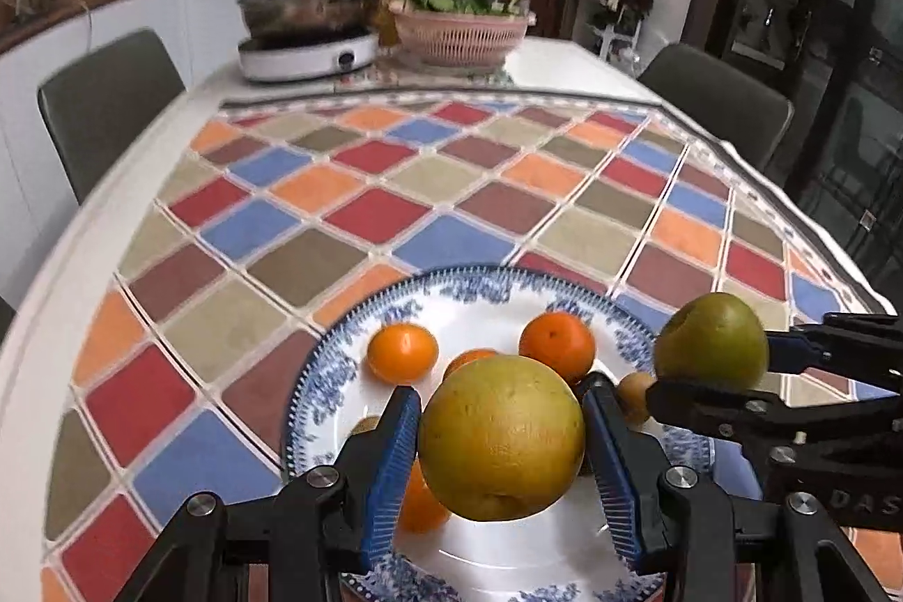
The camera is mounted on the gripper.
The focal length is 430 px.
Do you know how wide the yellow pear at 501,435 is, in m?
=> Around 0.045 meters, I'd say.
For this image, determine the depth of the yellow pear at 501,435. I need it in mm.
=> 101 millimeters.
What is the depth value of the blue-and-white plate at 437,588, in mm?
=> Close to 141 millimeters.
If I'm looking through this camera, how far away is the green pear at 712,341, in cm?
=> I'd estimate 14.0 centimeters.
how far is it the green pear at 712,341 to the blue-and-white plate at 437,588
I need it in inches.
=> Close to 5.7 inches.
